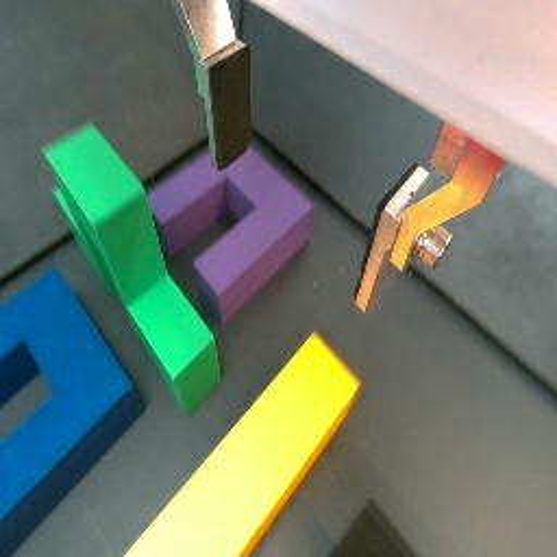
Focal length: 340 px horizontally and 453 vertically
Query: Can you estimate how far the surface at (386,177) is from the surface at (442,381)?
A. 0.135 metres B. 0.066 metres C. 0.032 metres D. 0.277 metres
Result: A. 0.135 metres
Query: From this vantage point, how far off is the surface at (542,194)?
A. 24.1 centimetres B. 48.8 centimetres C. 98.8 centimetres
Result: A. 24.1 centimetres
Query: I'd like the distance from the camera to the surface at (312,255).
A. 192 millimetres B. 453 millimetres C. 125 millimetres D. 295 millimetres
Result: D. 295 millimetres
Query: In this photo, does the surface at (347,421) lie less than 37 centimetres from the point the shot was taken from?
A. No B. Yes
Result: B. Yes
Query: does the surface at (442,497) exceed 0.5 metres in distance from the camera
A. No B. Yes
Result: A. No
